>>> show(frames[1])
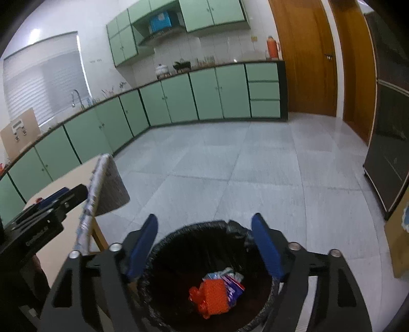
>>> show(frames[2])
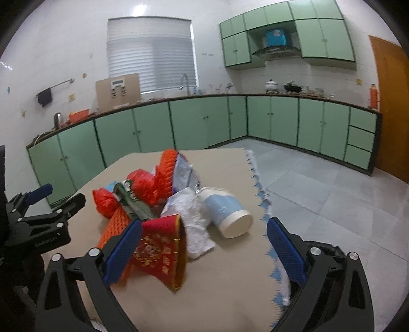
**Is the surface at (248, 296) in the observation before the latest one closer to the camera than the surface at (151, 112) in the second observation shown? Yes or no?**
Yes

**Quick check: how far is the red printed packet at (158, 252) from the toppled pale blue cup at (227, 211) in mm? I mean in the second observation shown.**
106

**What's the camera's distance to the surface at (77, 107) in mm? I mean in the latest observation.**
1378

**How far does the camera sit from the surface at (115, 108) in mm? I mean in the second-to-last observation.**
1789

